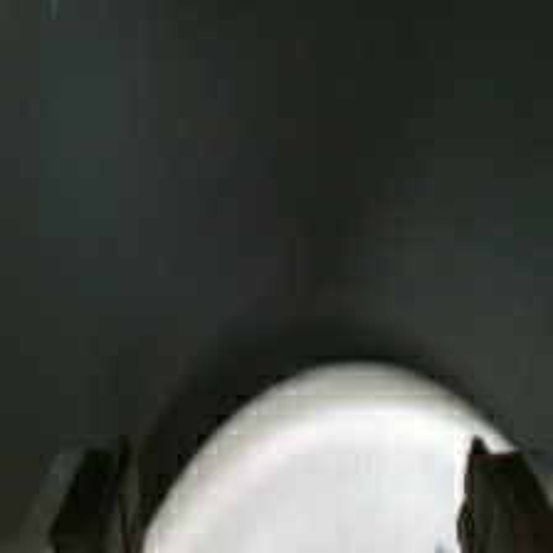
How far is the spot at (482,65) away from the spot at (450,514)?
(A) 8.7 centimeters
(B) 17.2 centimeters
A
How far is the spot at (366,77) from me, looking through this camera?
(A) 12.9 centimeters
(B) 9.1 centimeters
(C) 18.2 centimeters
A
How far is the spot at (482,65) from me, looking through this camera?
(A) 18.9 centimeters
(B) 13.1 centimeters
B
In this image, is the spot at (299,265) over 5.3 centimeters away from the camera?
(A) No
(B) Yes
B
